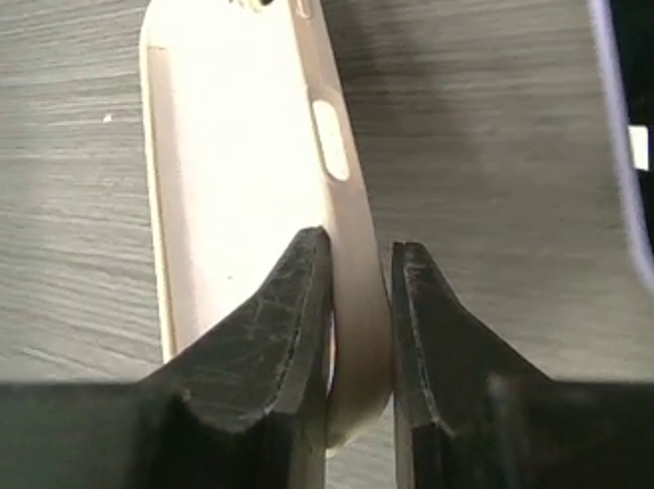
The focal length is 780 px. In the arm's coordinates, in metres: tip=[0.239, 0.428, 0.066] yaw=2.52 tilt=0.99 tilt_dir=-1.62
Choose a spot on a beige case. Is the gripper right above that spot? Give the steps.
Beige case: at (247, 132)
Where the gripper would land: (492, 233)
Offset right in the picture ≈ -0.057 m
Offset up in the picture ≈ 0.023 m
Picture right, in the arm's axes = (cos(yaw), sin(yaw)) = (cos(2.52), sin(2.52)) = (-0.813, 0.582)
Picture up, in the arm's axes = (-sin(yaw), cos(yaw)) = (-0.582, -0.813)
Move = offset right × picture right + offset up × picture up = -0.057 × (-0.813, 0.582) + 0.023 × (-0.582, -0.813) = (0.033, -0.052) m
Goal = tip + move = (0.239, 0.428) + (0.033, -0.052) = (0.272, 0.376) m
Length of the move = √(0.033² + (-0.052)²) = 0.062 m
Lined up (within 0.02 m)? 0.062 ≥ 0.02, so no
